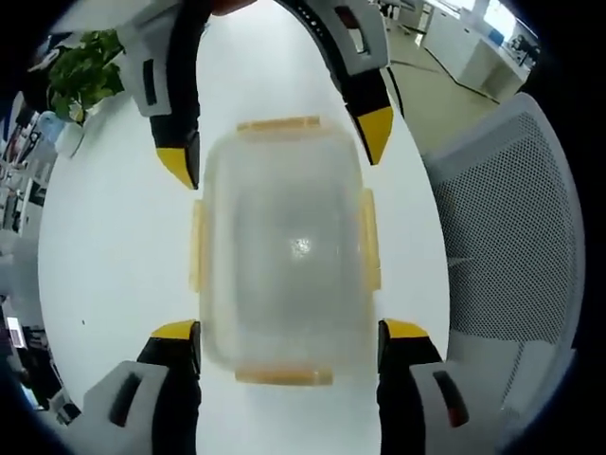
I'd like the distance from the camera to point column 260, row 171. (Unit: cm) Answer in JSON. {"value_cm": 20.6}
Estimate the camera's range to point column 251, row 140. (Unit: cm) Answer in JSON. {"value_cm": 21.5}
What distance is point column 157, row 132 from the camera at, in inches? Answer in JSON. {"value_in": 3.4}
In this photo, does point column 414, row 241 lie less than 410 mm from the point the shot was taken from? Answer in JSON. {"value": true}
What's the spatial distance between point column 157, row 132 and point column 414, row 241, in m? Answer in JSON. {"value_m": 0.233}
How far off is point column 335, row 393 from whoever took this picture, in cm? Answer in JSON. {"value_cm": 15.4}
